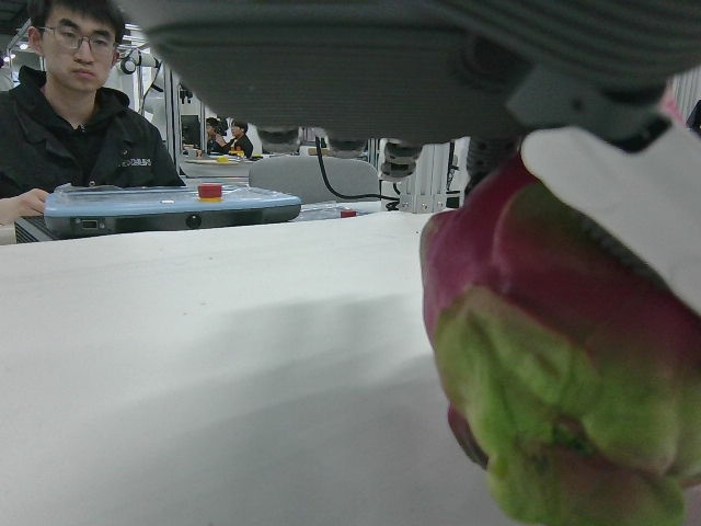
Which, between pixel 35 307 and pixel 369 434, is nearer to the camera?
pixel 369 434

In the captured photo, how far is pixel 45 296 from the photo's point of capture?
0.300 meters

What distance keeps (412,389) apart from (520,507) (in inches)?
4.36

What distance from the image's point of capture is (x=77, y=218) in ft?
1.772

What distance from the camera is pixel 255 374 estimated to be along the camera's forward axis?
0.211 m

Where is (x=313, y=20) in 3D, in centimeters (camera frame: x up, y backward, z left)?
(3.5, -7.3, 0.6)

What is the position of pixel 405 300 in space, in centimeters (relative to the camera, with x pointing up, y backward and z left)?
(-2.5, -31.8, -3.4)

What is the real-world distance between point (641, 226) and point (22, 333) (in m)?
0.266

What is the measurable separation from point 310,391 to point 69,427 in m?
0.084

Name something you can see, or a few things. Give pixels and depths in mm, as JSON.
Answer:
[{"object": "fruit", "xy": [548, 361], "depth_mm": 89}]

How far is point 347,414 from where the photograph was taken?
0.183m

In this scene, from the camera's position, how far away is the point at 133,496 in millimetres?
138

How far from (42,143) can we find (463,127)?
131.2 centimetres

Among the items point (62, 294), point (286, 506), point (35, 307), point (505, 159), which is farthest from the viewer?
point (62, 294)

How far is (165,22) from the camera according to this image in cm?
7.7

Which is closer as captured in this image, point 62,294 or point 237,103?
point 237,103

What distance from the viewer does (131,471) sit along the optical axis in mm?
148

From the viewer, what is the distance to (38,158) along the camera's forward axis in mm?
1146
